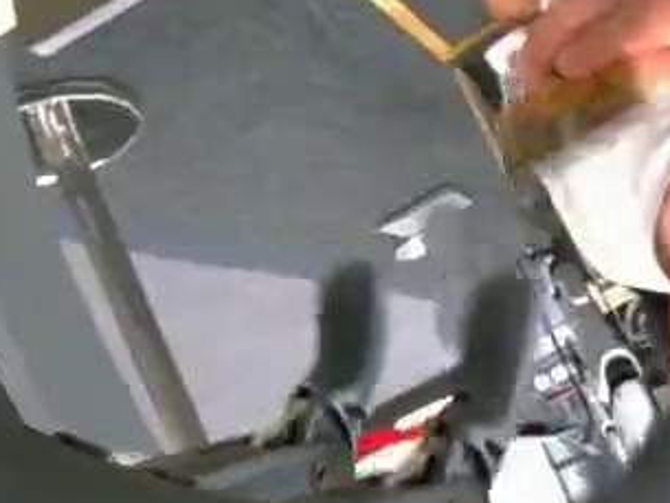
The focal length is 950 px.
### Give an estimate of the distance between pixel 93,225 and pixel 260,95.
Options: 1.0 feet | 0.5 feet | 2.0 feet
2.0 feet

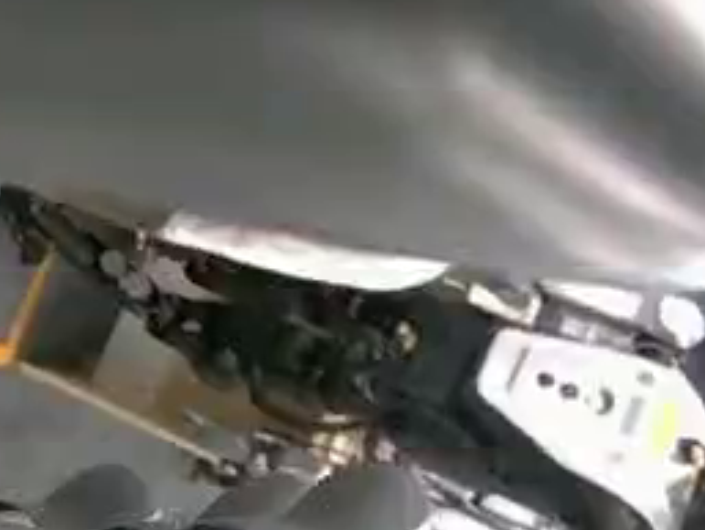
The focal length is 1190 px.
### Give an estimate of the distance between pixel 226,347 and pixel 56,432.
Options: 3.4 feet | 1.6 feet | 0.4 feet | 0.8 feet
3.4 feet

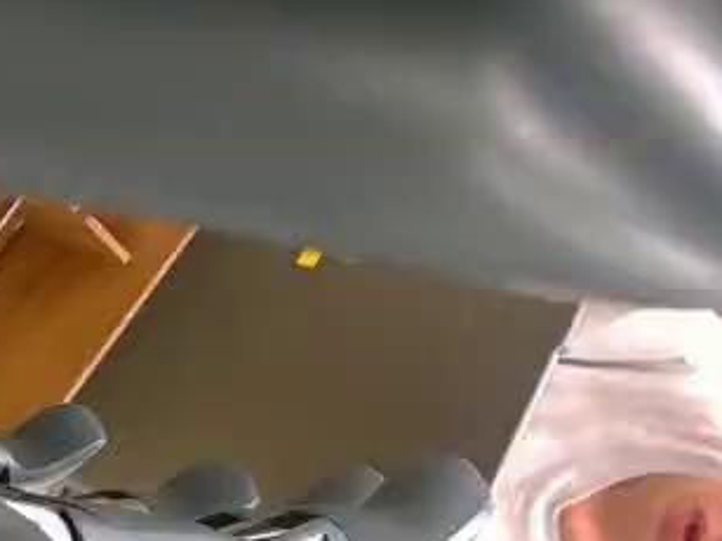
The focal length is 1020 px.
### Give an estimate of the distance between pixel 172,325 and pixel 417,356.
Options: 0.5 feet | 0.3 feet | 0.8 feet
0.5 feet

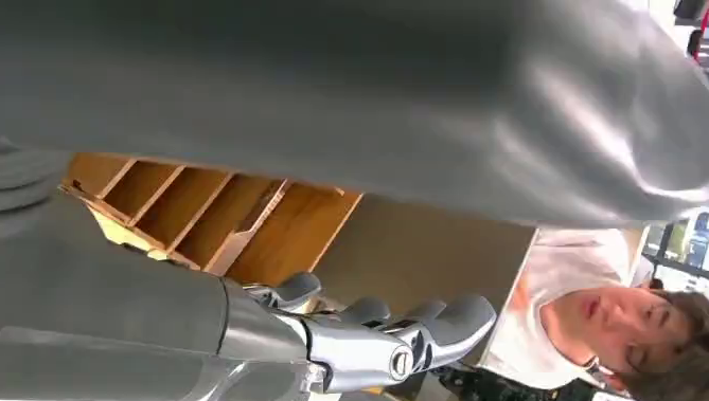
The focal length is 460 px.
### Give an estimate of the distance between pixel 501,293 and pixel 254,207.
Options: 0.7 feet | 1.0 feet
0.7 feet

